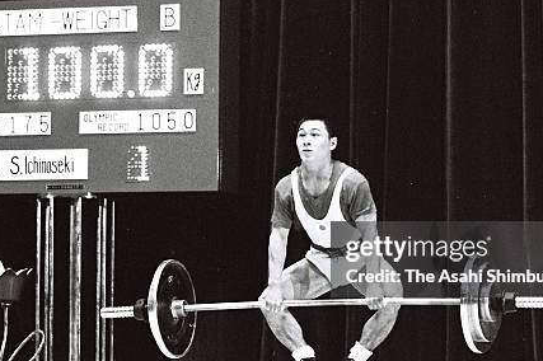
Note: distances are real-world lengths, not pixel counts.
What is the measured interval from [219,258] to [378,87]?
1.14 metres

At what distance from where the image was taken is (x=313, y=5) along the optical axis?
12870mm

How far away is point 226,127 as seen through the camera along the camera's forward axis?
1164 centimetres

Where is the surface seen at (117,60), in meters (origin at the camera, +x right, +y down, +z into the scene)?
(-0.63, -0.50, 11.68)

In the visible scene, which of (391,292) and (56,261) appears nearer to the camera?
(391,292)

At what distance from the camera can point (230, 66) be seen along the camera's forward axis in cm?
1182

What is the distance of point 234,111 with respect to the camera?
11905mm

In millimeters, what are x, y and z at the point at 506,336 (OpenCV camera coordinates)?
(1014, 672, 12212)

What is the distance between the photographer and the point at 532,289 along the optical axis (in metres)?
12.0

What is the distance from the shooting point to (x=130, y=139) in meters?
11.6

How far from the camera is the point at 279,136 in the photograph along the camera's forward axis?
506 inches

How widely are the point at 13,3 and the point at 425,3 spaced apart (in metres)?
1.88

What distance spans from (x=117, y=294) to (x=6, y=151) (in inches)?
68.8

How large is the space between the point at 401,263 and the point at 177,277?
129 cm

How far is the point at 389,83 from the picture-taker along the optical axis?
12.6 metres

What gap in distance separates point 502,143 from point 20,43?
6.99 feet

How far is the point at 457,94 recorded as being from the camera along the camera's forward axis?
12311 mm

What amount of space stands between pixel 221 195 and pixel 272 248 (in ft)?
2.40

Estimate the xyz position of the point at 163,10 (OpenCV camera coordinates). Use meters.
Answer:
(-0.45, -0.70, 11.66)
